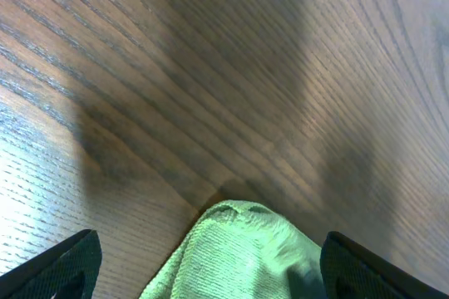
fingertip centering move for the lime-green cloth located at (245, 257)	26 mm right, 73 mm down.
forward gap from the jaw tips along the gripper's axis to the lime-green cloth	61 mm.
